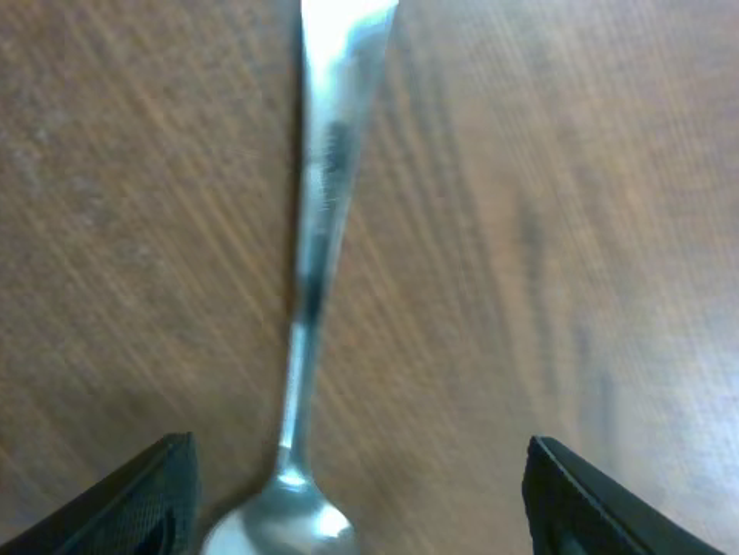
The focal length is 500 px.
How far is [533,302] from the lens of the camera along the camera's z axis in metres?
0.130

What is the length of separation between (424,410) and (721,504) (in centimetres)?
10.1

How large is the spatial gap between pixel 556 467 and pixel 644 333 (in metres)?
0.072

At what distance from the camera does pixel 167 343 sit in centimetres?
12.4

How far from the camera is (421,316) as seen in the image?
0.421ft

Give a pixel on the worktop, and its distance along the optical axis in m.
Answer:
[638,232], 0.128 m

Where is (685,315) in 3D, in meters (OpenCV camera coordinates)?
(0.085, 0.010, 0.136)

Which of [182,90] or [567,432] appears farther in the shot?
[567,432]

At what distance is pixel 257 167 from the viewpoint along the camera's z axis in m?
0.114

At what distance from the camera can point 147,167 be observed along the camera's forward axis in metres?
0.112

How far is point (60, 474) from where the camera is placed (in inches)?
5.15

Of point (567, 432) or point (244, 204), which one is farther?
point (567, 432)

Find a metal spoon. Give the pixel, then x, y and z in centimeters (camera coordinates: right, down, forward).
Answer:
[307, 293], at (-1.5, 0.4, 12.3)

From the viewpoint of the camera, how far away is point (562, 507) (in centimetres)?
7.9

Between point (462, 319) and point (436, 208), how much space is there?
0.098 feet

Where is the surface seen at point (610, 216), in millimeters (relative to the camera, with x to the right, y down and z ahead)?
(60, -15, 126)

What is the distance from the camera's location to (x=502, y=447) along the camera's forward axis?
141 mm

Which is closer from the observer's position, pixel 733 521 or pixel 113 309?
pixel 113 309

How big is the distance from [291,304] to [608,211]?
0.082 metres
